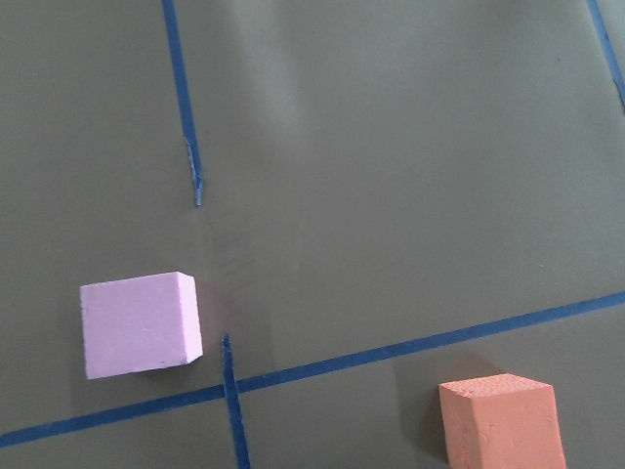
The point at (247, 154) — depth? (Unit: inches) Format: JSON
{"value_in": 14.8}
how far is it the point at (247, 154) to the point at (455, 235)
(Unit: inches) Format: JSON
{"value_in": 7.3}
How far from the point at (381, 334) is the point at (395, 25)? (Unit: inches) Format: JSON
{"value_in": 10.8}
Estimate depth: the point at (395, 25). (Unit: inches) Format: JSON
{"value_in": 16.1}
distance from camera to the point at (381, 334)? (Unit: inches) Format: JSON
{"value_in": 14.2}
the depth at the point at (455, 235)? (Unit: inches) Format: JSON
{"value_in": 15.0}
Straight-line distance, the point at (462, 451) to the point at (37, 221)? (Unit: inches) Format: JSON
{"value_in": 14.2}
